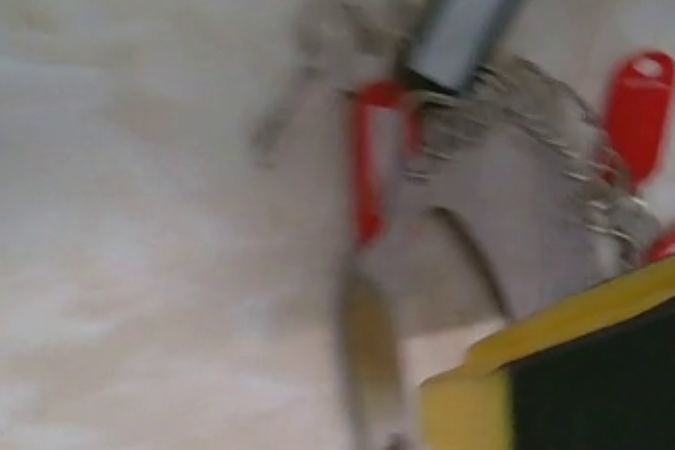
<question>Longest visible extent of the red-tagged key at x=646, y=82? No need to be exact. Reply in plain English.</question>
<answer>Judging from the image, the red-tagged key at x=646, y=82 is about 40 mm long.</answer>
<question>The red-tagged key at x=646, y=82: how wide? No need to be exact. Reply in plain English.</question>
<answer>The red-tagged key at x=646, y=82 is approximately 21 mm in width.</answer>
